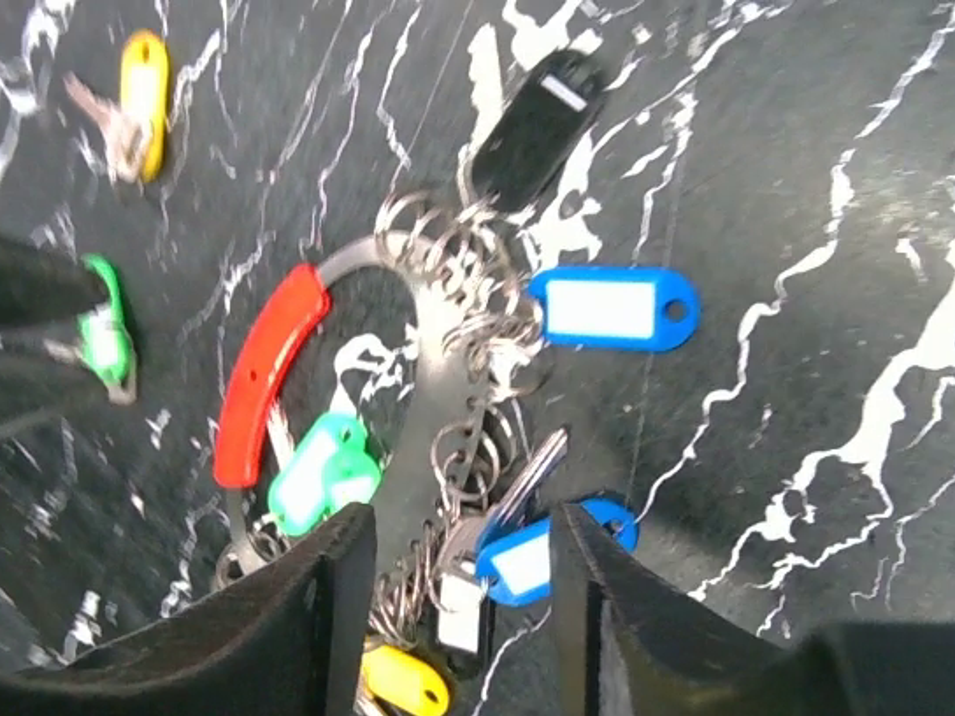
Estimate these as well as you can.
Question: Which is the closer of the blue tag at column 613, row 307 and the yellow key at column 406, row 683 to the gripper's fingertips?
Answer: blue tag

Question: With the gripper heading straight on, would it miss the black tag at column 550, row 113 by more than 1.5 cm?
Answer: Yes

